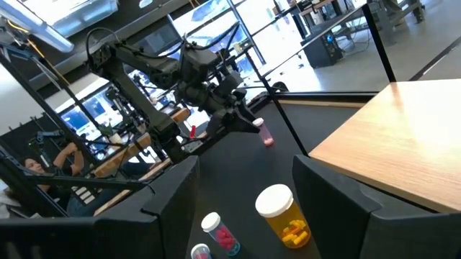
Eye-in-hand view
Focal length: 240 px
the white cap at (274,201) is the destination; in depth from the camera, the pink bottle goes closer
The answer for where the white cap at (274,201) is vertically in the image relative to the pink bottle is down.
